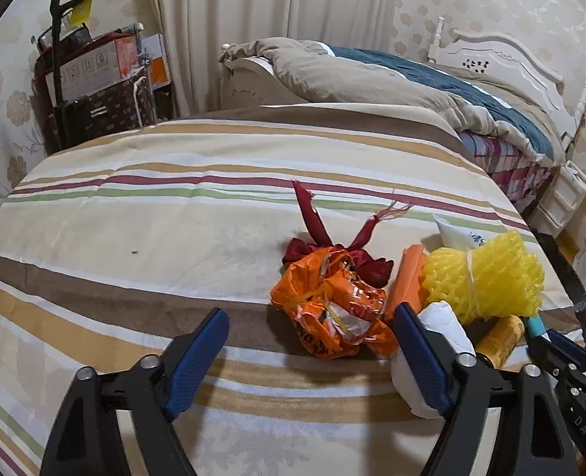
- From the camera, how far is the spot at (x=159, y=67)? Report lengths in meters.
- 1.140 m.
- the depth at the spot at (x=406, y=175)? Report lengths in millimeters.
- 250 mm.
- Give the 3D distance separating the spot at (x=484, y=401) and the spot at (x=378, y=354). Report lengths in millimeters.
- 81 mm.
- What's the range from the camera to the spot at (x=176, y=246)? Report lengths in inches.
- 6.7 in.
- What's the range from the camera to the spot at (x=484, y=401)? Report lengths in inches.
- 1.8 in.
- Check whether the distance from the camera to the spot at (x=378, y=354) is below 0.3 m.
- Yes.
